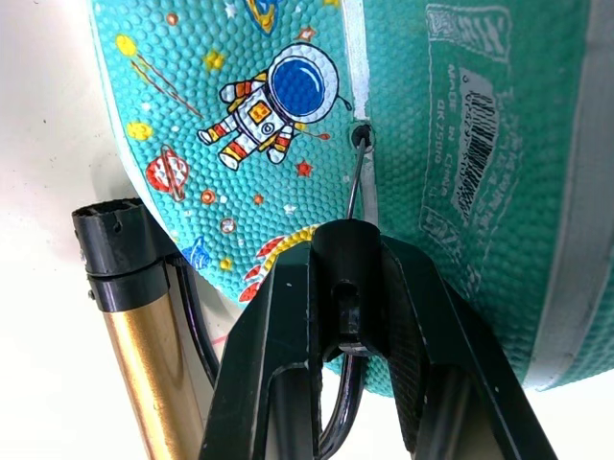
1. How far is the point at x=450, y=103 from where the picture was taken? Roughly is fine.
Around 82 millimeters
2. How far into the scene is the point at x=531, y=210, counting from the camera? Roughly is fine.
Around 63 millimeters
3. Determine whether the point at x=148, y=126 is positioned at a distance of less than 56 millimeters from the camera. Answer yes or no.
No
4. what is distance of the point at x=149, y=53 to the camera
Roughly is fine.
Around 87 millimeters
